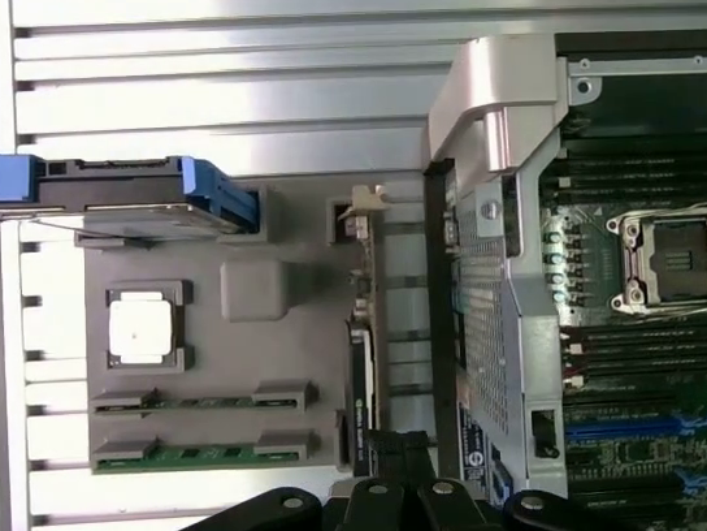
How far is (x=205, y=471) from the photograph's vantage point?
1.240 feet

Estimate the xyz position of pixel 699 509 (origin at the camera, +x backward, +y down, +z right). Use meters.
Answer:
(-0.356, 0.175, 0.249)

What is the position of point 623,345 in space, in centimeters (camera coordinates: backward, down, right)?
(-35.6, 5.7, 19.2)

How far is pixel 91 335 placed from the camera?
37.7cm

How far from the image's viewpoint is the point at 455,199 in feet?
1.090

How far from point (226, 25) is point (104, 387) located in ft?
0.924

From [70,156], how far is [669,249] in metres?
0.444

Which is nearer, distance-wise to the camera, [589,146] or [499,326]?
[499,326]

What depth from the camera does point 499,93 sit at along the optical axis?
21.2cm

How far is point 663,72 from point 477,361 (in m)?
0.172

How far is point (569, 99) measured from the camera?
0.214m

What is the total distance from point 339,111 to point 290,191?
72 millimetres

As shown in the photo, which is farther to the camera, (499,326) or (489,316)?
(489,316)

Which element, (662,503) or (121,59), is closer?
(662,503)

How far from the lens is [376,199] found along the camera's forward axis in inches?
10.10

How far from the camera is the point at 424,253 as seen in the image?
37.9cm

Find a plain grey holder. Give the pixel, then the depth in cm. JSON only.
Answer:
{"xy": [259, 337], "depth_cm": 37.3}

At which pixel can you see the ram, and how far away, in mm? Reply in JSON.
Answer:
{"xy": [202, 460], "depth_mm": 356}

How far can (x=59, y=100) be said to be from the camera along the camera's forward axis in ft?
1.267
